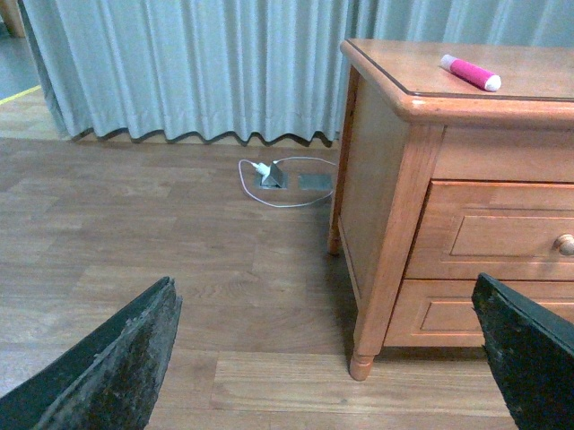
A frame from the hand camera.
Give the fingertip-relative position of the marker, gripper frame.
Options: left by 7.5in / up by 0.4in / forward by 11.9in | right by 7.5in / up by 0.4in / forward by 11.9in

right by 7.5in / up by 0.4in / forward by 11.9in

How far must the jaws travel forward to reach the level of the drawer at pixel (499, 230)?
Options: 18.9in | 7.3in | 11.7in | 30.6in

11.7in

Does the drawer at pixel (499, 230) lie on the left-hand or right-hand side of the gripper?
Options: right | left

right

